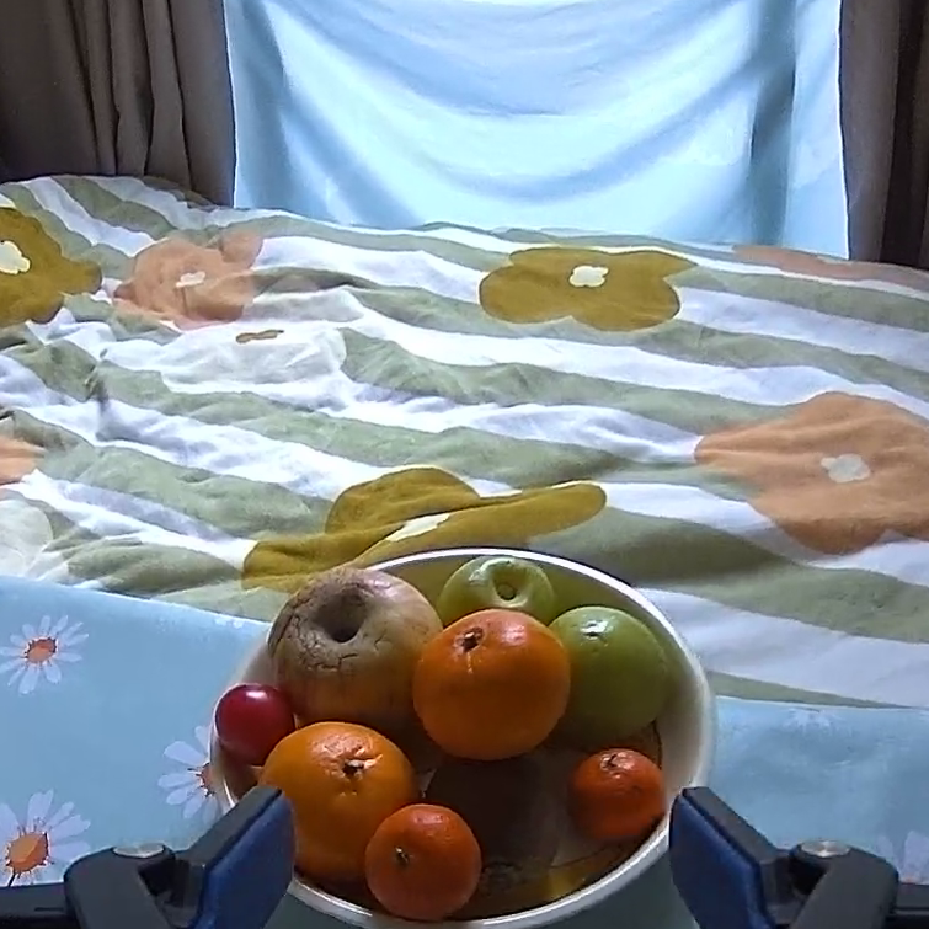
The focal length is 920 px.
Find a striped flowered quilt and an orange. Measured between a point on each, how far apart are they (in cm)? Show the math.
Striped flowered quilt: pixel (876, 484), depth ≈ 79.3 cm
Orange: pixel (494, 678), depth ≈ 31.4 cm
Gap across the image ≈ 39.1 cm
Depth gap = 79.3 - 31.4 = 47.9 cm
Straight-line distance = sqrt(gap across the image^2 + depth gap^2) = sqrt(39.1^2 + 47.9^2) = 61.8 cm
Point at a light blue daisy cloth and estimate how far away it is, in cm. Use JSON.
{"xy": [42, 733], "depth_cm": 40.3}
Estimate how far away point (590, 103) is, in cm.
139.6
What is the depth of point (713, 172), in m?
1.424
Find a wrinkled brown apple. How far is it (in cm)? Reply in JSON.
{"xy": [350, 639], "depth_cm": 35.5}
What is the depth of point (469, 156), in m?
1.502
